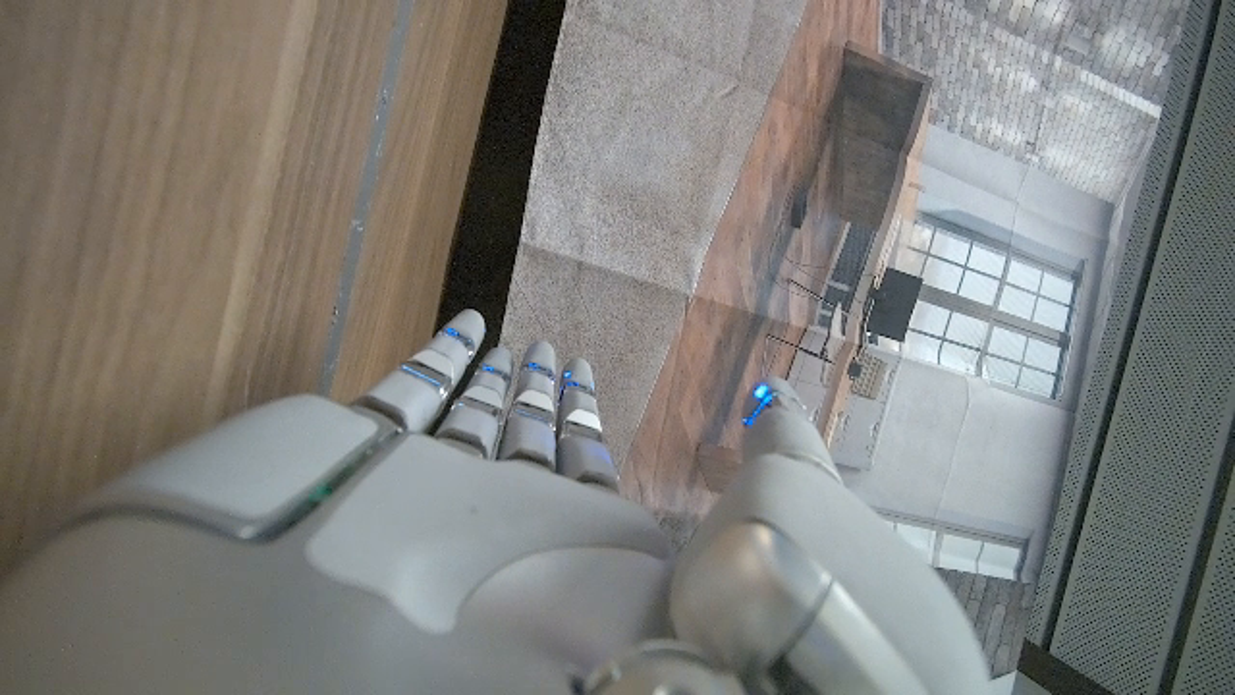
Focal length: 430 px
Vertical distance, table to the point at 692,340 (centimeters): 27
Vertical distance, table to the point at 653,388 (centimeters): 24
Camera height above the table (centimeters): 10
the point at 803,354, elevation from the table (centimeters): 41
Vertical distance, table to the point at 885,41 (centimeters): 41
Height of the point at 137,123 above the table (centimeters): 0
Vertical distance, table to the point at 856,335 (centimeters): 47
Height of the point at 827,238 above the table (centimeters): 40
